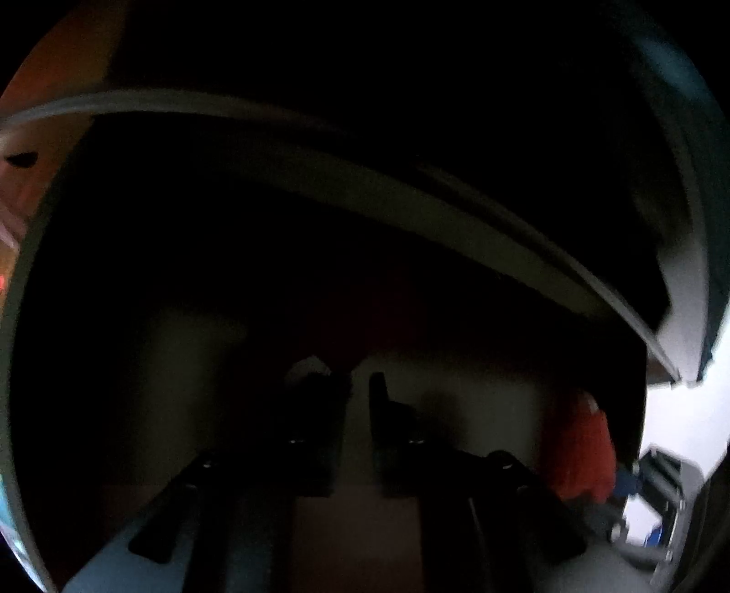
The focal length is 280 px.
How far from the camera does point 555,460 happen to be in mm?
111

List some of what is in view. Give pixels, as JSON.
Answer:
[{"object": "red underwear", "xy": [583, 447]}]
